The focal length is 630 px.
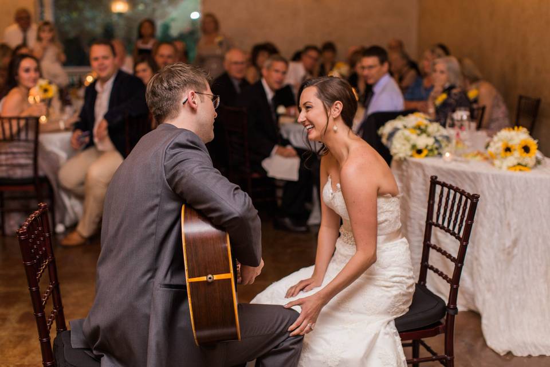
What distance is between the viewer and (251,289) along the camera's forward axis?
3.80 meters

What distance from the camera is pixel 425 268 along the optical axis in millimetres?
2527

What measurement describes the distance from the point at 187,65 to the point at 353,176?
2.13 feet

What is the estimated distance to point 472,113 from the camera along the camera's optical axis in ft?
15.8

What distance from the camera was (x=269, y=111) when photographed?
209 inches

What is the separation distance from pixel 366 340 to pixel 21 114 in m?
4.00

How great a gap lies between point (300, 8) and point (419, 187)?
23.4 ft

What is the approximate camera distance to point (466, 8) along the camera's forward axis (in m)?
7.99

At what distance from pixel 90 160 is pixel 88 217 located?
0.50 m

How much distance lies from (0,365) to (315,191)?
3114 millimetres

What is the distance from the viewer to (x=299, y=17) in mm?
10164

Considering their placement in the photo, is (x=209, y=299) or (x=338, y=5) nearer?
(x=209, y=299)

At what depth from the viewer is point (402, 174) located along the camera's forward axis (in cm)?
385

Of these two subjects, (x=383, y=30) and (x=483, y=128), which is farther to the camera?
(x=383, y=30)

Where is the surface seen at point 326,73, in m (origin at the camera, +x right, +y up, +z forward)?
(0.76, 1.61, 9.22)

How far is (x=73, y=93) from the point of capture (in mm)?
6863

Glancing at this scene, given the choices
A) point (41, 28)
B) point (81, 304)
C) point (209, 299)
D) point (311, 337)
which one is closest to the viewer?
point (209, 299)

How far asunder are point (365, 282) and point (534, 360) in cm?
123

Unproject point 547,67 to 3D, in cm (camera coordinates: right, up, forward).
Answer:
(243, 104, 560)

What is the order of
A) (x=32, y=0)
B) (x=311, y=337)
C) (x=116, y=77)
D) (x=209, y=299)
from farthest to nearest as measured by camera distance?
(x=32, y=0) > (x=116, y=77) > (x=311, y=337) > (x=209, y=299)

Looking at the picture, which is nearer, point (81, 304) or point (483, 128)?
point (81, 304)

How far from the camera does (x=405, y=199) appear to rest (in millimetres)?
3789

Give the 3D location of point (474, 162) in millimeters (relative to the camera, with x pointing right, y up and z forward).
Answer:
(1112, 117, 3502)
